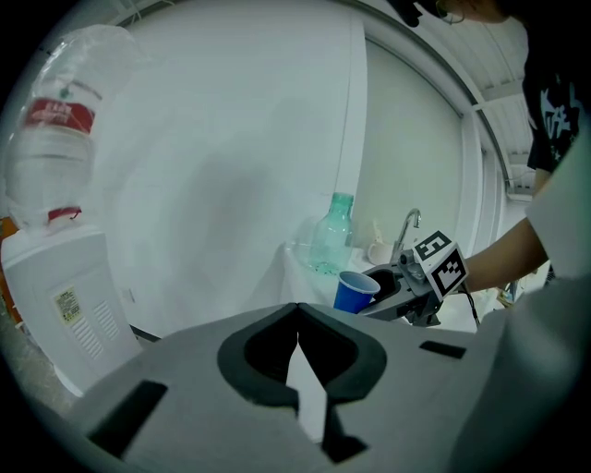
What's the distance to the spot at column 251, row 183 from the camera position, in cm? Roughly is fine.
46 cm

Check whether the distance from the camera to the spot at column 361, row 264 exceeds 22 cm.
yes

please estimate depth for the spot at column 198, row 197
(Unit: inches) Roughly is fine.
17 in

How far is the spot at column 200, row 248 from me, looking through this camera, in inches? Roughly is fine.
19 in

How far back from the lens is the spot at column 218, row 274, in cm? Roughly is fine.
51 cm

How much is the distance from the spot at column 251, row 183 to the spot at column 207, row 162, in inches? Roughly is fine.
7 in

